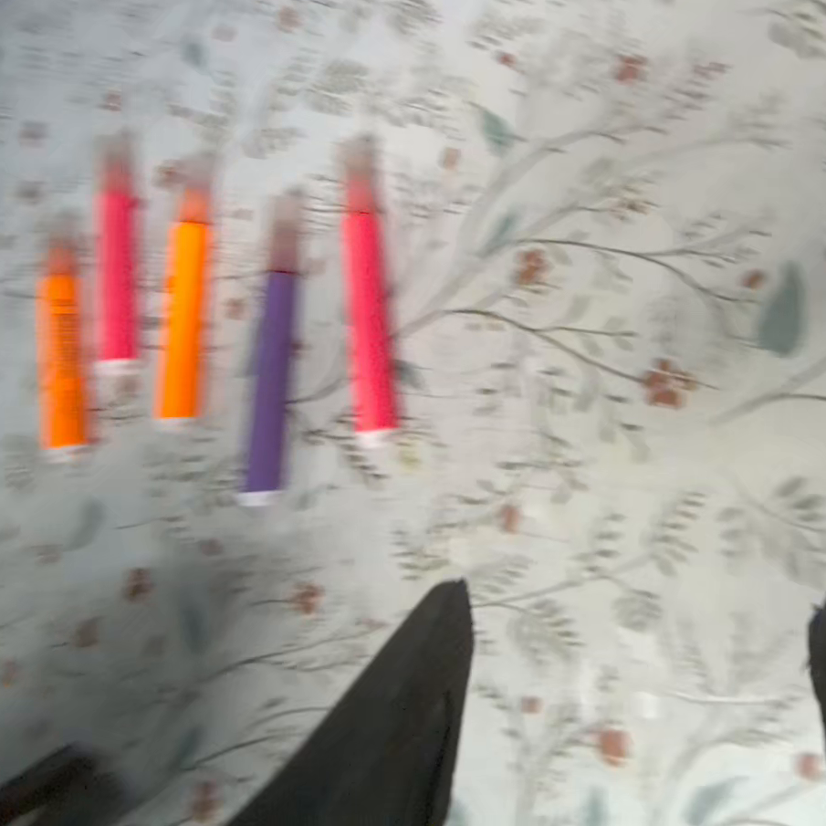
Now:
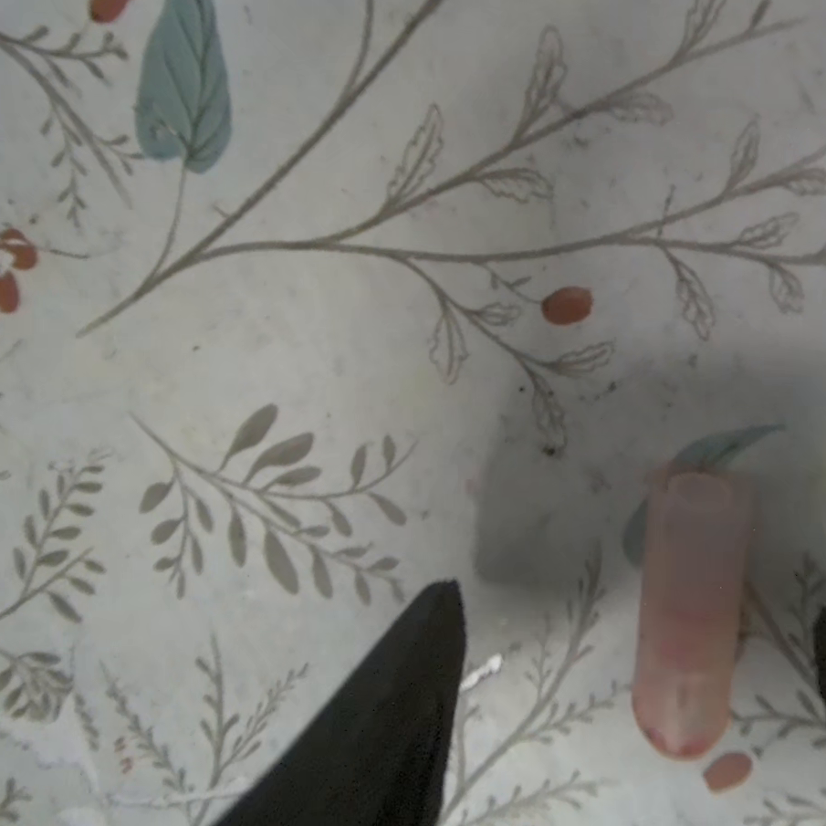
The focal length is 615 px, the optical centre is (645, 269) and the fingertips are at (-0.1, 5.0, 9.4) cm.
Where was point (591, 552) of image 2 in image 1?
out of view
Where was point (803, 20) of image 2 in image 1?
out of view
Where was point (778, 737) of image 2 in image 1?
out of view
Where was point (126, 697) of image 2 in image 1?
[688, 628]
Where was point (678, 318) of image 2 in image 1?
out of view
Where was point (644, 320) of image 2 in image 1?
out of view
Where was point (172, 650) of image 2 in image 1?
[721, 604]
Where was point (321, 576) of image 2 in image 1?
[815, 576]
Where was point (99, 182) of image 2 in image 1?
[734, 356]
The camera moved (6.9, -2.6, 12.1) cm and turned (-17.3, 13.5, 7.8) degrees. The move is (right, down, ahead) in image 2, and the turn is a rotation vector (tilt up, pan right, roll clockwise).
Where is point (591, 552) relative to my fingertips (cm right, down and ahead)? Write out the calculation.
Match in image 1: out of view, so can't triangulate
Depth by eye ≈ 10.1 cm
Right of the camera ≈ -0.9 cm
Down from the camera ≈ 4.4 cm
From the fingertips = (right, down, depth) − fingertips = (-0.9, 4.4, 10.1) − (-0.1, 5.0, 9.4) = (-0.8, -0.6, 0.7) cm
Between the fingers? maybe
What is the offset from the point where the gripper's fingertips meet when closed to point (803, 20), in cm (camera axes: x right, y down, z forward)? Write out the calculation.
Match in image 1: out of view, so can't triangulate
Depth by eye ≈ 8.9 cm
Right of the camera ≈ 2.3 cm
Down from the camera ≈ -3.4 cm
From the fingertips = (right, down, depth) − fingertips = (2.3, -3.4, 8.9) − (-0.1, 5.0, 9.4) = (2.4, -8.4, -0.5) cm
Between the fingers? no
